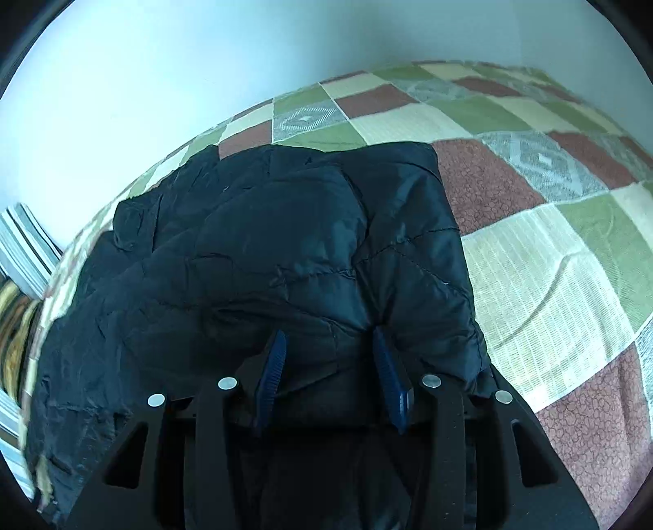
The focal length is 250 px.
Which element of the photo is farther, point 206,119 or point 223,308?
point 206,119

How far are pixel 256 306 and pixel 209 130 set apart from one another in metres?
0.51

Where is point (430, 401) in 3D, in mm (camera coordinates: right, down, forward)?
(29, 37, 63)

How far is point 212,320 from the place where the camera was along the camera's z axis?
0.13m

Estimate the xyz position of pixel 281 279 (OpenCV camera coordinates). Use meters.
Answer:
(-0.026, 0.003, 0.129)

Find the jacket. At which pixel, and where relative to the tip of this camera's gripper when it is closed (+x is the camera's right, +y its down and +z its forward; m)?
[285, 244], offset (-0.026, -0.053, 0.009)

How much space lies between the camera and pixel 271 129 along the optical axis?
305 mm

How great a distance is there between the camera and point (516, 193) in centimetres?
12.7

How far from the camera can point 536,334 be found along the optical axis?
8.4 cm

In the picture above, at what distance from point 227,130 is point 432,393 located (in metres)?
0.49

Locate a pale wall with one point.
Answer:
(203, 61)

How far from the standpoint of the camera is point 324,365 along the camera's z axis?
0.354 feet

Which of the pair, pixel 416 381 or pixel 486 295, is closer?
pixel 416 381

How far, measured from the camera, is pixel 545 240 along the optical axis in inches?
4.08

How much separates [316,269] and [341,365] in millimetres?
49

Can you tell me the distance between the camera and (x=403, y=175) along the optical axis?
0.494 ft

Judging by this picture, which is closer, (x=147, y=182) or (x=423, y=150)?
(x=423, y=150)

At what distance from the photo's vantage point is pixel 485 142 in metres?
0.17

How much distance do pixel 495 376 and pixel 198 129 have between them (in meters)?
0.64
